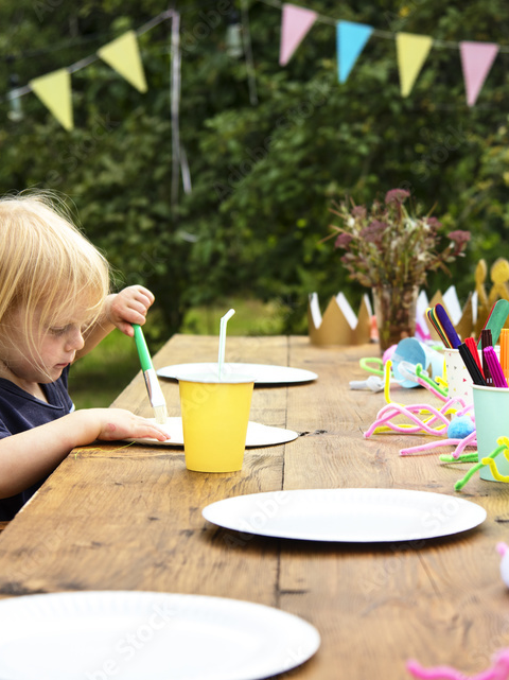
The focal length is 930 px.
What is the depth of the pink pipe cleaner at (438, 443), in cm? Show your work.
Opposite edges: (400, 455), (476, 436)
True size parallel to the image plane ≈ 10.2 cm
Apparent size = sqrt((476 - 400)^2 + (455 - 436)^2) = 78 px
Depth = focal length * true size / apparent size = 930 * 10.2 / 78 = 121.6 cm
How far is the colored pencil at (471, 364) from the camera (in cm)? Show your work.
Opposite edges: (462, 342), (482, 385)
True size parallel to the image plane ≈ 5.2 cm
Apparent size = sqrt((482 - 462)^2 + (385 - 342)^2) = 47 px
Depth = focal length * true size / apparent size = 930 * 5.2 / 47 = 102.9 cm
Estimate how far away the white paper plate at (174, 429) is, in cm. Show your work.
Opposite edges: (129, 439), (290, 441)
True size parallel to the image plane ≈ 22.5 cm
Apparent size = sqrt((290 - 129)^2 + (441 - 439)^2) = 161 px
Depth = focal length * true size / apparent size = 930 * 22.5 / 161 = 130.0 cm
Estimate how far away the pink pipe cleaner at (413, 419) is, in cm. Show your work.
Opposite edges: (363, 434), (462, 407)
True size parallel to the image plane ≈ 14.5 cm
Apparent size = sqrt((462 - 363)^2 + (434 - 407)^2) = 103 px
Depth = focal length * true size / apparent size = 930 * 14.5 / 103 = 130.9 cm
